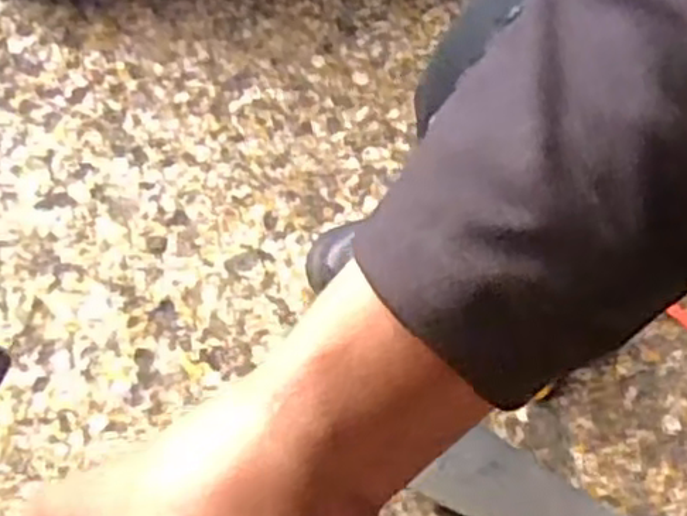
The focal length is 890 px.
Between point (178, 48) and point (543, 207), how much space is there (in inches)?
29.38

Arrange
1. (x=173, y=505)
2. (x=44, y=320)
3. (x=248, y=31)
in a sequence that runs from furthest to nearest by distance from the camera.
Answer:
(x=248, y=31) → (x=44, y=320) → (x=173, y=505)

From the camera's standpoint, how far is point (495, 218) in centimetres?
24.4

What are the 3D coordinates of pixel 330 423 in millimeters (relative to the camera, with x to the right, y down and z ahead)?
(-3, 43, 242)

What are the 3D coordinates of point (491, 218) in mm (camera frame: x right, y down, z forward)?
(41, -11, 245)

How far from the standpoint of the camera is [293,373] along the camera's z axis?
0.806 feet

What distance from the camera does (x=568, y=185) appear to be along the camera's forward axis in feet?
0.791

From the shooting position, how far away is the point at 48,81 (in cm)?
91.1

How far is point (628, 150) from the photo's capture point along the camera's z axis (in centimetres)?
24.1

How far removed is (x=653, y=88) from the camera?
0.788 feet

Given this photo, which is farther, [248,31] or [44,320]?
[248,31]

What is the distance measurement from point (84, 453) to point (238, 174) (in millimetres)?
280

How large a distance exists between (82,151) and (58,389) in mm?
228

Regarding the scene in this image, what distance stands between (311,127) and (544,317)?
65.4 centimetres

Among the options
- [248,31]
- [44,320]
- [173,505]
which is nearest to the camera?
[173,505]

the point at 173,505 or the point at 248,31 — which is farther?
the point at 248,31

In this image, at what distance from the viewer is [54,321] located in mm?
820

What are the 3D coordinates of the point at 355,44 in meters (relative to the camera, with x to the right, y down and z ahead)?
(0.014, -0.223, 0.915)

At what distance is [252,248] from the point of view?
32.89 inches

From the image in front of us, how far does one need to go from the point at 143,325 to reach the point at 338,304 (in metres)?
0.590

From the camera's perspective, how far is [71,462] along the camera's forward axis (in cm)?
77.5

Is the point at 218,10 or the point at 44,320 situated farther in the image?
the point at 218,10

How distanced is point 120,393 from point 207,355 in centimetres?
7.8
